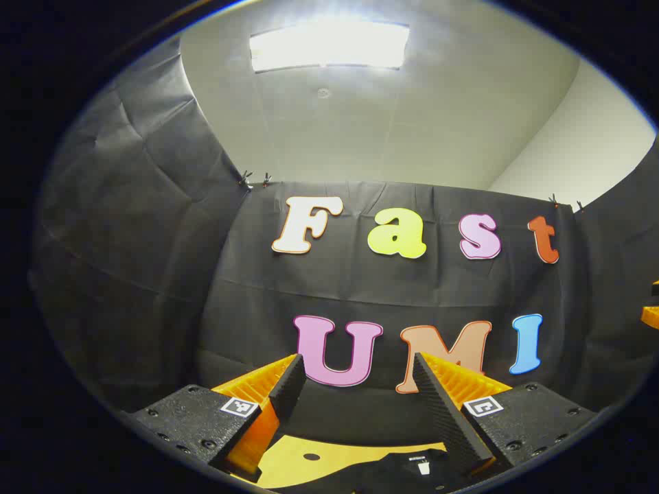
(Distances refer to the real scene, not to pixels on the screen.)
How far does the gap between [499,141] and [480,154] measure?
194 mm

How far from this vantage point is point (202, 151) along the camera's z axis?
72.2 cm

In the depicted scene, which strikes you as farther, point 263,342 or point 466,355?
point 263,342

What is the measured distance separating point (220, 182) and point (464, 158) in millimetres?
1504

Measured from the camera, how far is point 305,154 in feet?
4.486

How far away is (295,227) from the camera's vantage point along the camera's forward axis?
0.844m

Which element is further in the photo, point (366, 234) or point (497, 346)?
point (366, 234)

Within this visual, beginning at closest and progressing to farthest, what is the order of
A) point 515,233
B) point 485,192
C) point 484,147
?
1. point 515,233
2. point 485,192
3. point 484,147

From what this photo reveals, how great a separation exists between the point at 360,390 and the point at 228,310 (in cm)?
55.1

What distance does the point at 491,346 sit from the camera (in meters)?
0.468

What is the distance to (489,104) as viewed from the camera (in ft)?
2.536

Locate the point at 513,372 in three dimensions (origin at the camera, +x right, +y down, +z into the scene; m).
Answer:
(0.554, 0.456, 0.380)

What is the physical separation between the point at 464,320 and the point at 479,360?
166 millimetres

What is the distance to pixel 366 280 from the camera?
69.4 cm

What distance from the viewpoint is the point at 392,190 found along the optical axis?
2.776 ft

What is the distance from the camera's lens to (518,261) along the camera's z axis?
0.550m

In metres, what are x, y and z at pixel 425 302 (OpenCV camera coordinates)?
(0.297, 0.198, 0.611)

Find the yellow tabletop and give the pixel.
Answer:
[307,463]

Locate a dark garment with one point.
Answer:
(403, 470)
